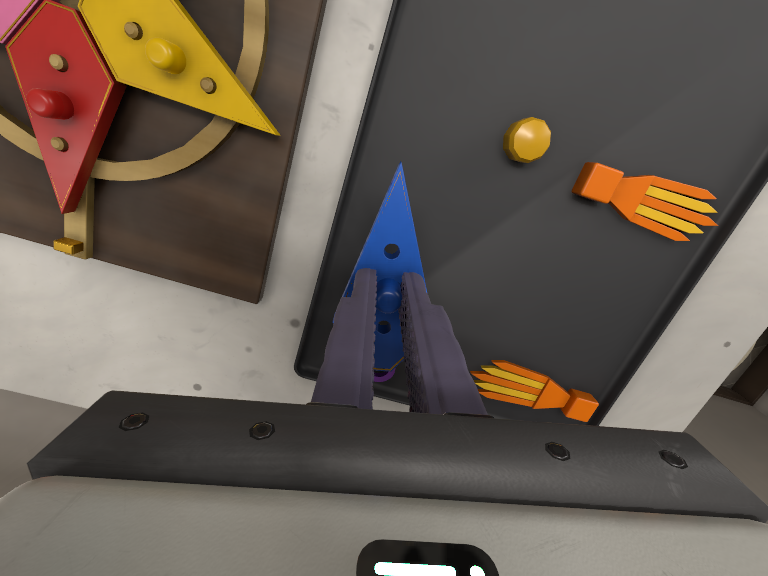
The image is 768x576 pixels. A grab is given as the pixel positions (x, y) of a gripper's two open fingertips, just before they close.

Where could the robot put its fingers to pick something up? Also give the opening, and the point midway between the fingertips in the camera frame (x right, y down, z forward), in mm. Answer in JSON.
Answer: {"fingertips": [[519, 176], [527, 102]], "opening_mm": 50, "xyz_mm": [102, -107, 259]}

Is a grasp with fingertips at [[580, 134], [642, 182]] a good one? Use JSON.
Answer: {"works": false, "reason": "slips"}

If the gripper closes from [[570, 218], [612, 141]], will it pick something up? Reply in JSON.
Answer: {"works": true}

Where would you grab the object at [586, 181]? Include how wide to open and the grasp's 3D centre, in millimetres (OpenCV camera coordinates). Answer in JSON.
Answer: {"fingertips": [[565, 172], [619, 191]], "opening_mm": 47, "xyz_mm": [159, -81, 271]}

